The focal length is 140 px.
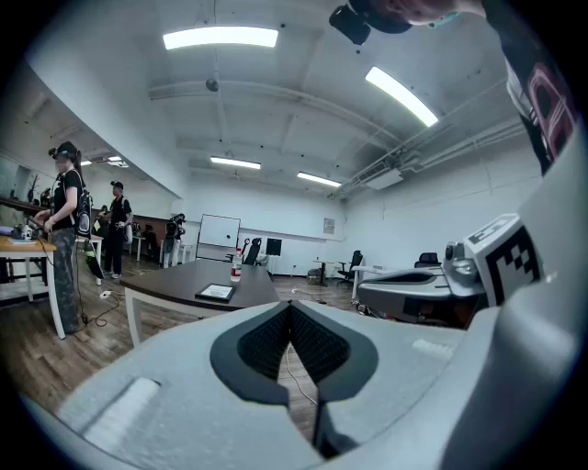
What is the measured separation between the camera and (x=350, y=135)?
8.393 ft

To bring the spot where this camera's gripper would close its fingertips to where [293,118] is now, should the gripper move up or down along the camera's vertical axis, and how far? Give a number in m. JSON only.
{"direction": "up", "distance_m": 2.311}

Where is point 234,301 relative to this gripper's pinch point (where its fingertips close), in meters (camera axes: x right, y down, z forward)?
(-0.264, 0.263, 0.463)

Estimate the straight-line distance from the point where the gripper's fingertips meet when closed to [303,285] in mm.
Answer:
3974

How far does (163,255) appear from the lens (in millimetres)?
2872

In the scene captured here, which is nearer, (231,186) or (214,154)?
(214,154)

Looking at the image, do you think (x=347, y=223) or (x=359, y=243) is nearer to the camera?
(x=359, y=243)

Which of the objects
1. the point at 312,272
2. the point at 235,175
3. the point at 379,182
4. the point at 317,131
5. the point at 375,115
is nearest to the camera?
the point at 375,115

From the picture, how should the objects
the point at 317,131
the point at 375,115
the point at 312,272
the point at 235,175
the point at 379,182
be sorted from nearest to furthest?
the point at 375,115 → the point at 317,131 → the point at 379,182 → the point at 235,175 → the point at 312,272

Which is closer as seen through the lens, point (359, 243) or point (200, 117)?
point (200, 117)

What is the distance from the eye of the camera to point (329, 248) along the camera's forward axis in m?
5.090

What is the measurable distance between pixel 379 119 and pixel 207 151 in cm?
419.0

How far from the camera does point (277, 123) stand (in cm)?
248.9

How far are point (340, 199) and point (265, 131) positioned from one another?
3820mm

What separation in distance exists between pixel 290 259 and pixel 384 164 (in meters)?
3.867

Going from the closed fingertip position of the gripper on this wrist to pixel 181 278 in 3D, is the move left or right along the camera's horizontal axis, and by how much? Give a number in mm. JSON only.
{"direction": "left", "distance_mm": 677}

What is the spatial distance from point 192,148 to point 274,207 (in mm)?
3060

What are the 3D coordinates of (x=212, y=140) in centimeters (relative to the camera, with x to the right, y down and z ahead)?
(-199.2, -236.0, 288.4)

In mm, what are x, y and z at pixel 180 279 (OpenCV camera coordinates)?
(-655, 279, 675)

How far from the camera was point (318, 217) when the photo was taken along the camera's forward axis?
5036 mm

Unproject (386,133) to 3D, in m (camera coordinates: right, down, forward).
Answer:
(1.961, -2.045, 2.142)

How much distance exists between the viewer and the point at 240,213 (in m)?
4.343

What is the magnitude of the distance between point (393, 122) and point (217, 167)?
188.28 inches

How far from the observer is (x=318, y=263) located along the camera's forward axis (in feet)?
16.217

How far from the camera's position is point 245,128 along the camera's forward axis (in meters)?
2.624

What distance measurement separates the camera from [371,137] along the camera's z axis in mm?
2299

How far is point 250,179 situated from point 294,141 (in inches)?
83.61
